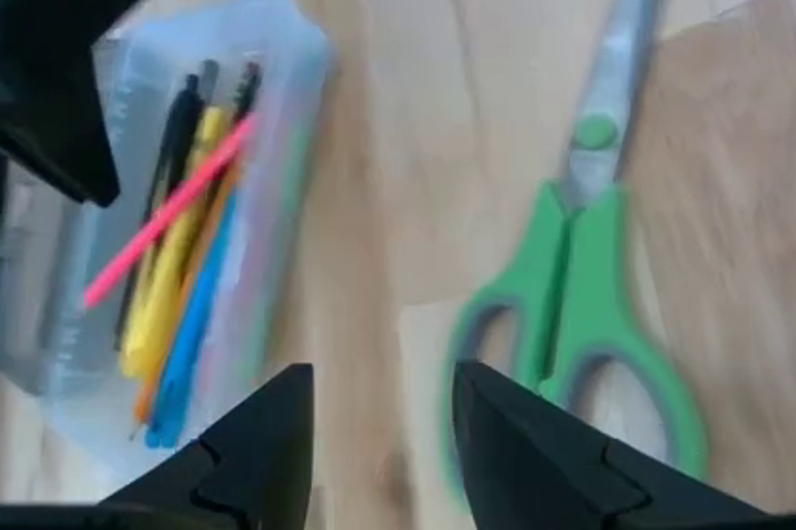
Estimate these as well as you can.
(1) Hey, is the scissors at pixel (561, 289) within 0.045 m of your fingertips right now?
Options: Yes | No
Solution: No
